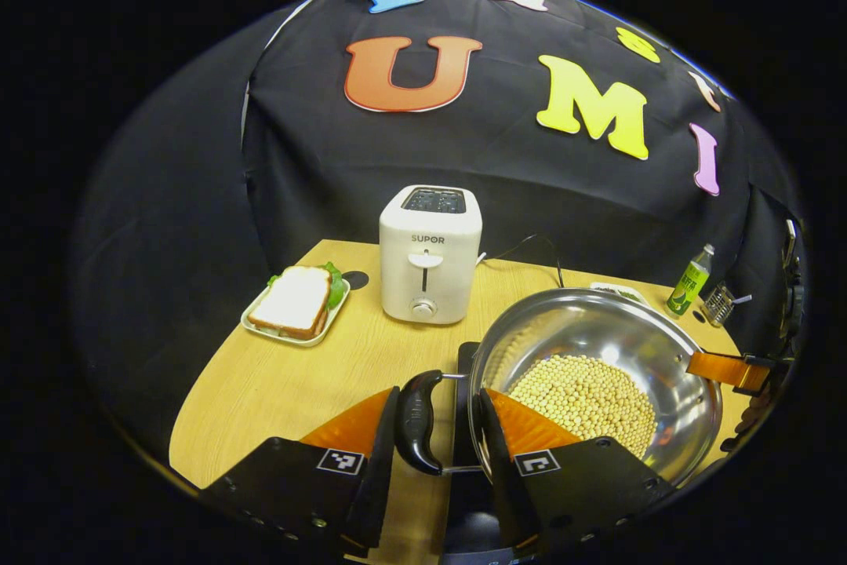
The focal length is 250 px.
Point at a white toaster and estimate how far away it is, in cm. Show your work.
Pixel: (430, 218)
Opposite edges: (380, 249), (476, 258)
Size in pixels = sqrt((476 - 380)^2 + (258 - 249)^2) = 96 px
Real size: about 11.1 cm
Depth = focal length * real size / size in pixels = 250 * 11.1 / 96 = 28.9 cm
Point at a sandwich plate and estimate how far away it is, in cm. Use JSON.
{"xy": [332, 312], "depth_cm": 32.5}
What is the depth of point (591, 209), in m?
0.53
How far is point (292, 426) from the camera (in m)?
0.18
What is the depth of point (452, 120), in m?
0.43
